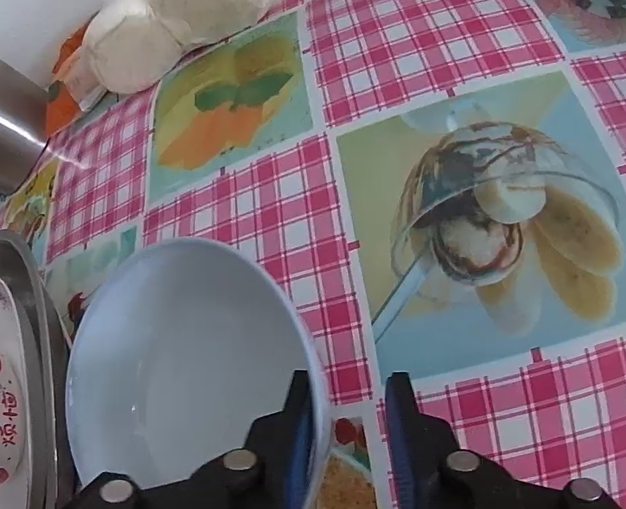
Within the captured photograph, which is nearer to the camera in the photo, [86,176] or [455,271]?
[455,271]

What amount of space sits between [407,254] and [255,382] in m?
0.075

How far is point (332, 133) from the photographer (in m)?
0.189

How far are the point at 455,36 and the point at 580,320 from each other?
5.80 inches

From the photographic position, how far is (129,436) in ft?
0.478

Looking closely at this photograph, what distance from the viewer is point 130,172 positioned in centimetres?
25.2

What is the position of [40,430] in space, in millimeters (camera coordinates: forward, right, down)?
(148, -131, 80)

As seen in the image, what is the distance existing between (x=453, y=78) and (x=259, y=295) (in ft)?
0.430

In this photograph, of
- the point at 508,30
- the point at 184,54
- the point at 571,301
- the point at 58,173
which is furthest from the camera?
the point at 58,173

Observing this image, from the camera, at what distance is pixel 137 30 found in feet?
0.749

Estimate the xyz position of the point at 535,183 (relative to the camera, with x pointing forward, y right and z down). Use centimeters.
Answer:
(14.1, 8.6, -2.9)

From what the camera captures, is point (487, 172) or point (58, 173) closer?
point (487, 172)

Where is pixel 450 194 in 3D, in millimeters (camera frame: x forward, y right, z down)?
(155, 54, -24)

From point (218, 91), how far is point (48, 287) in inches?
7.47

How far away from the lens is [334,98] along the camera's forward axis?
0.194 m

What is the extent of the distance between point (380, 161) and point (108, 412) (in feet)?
0.517

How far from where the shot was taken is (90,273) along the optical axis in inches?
9.49

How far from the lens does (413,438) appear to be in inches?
3.29

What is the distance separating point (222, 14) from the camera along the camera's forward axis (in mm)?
234

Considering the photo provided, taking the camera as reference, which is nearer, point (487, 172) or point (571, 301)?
point (571, 301)

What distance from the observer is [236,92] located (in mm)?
229

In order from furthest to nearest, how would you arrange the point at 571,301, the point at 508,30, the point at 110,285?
the point at 508,30, the point at 110,285, the point at 571,301

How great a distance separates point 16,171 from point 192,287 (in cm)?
35.7
